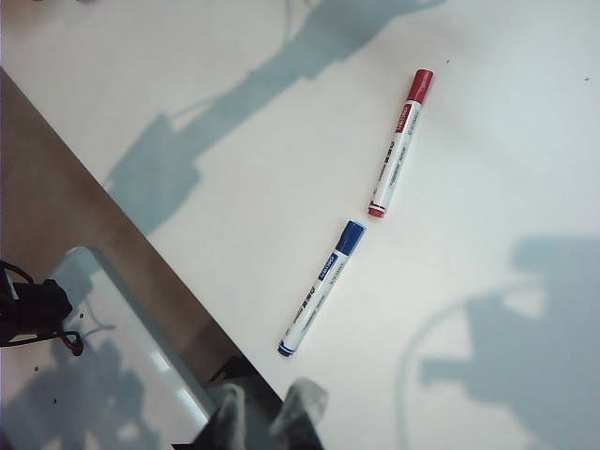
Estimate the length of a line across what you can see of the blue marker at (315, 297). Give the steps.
Physical size ≈ 14.6 cm
Endpoints: (283, 355), (358, 223)
Size in pixels = sqrt((358 - 283)^2 + (355 - 223)^2) = 152 px
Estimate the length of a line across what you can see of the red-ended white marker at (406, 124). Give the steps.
Physical size ≈ 14.5 cm
Endpoints: (375, 216), (425, 69)
Size in pixels = sqrt((425 - 375)^2 + (216 - 69)^2) = 155 px
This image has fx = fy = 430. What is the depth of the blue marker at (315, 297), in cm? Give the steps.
Distance = focal length * physical size / size in pixels = 430 * 14.6 / 152 = 41.3 cm
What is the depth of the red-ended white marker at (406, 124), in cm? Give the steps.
Distance = focal length * physical size / size in pixels = 430 * 14.5 / 155 = 40.2 cm
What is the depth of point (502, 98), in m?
0.39
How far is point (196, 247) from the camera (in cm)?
47.4
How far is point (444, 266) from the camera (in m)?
0.38
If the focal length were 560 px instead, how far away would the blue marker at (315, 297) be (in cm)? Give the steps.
Distance = focal length * physical size / size in pixels = 560 * 14.6 / 152 = 53.8 cm
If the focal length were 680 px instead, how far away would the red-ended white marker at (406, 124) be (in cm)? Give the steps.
Distance = focal length * physical size / size in pixels = 680 * 14.5 / 155 = 63.6 cm
